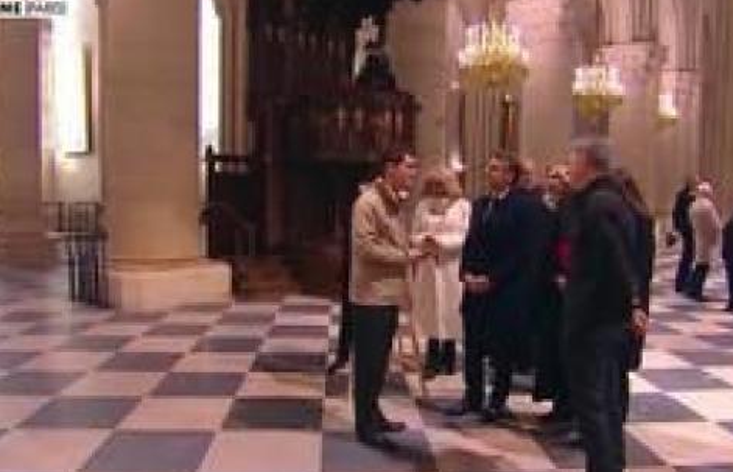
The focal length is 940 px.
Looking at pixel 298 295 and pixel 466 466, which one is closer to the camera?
pixel 466 466

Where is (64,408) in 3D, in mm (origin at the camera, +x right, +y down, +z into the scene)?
(-1879, 1077, 5896)

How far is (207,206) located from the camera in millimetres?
11322

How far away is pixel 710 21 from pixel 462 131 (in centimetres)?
851

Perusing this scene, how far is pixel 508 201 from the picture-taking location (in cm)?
567

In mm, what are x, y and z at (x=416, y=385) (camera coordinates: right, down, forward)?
(359, 1075, 6738)

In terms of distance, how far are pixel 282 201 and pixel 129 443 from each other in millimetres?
7801

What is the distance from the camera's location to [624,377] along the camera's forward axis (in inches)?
170

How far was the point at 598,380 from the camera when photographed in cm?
416

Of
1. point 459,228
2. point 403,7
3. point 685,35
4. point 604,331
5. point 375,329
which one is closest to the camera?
point 604,331

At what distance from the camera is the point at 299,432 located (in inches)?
215

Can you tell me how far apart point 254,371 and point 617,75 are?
54.1 feet

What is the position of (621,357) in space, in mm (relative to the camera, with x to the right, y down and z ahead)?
(1153, 548, 4210)

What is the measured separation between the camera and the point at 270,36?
42.3 ft

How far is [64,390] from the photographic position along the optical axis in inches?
251

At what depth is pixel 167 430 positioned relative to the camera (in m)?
5.44

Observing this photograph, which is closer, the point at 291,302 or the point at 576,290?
the point at 576,290

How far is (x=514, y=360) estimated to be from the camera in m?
5.79

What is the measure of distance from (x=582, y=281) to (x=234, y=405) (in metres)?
2.73

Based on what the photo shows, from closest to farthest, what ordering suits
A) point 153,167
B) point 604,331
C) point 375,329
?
point 604,331, point 375,329, point 153,167

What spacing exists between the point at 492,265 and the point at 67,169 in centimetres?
1970

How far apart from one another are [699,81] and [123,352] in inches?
873

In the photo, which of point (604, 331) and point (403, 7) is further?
point (403, 7)
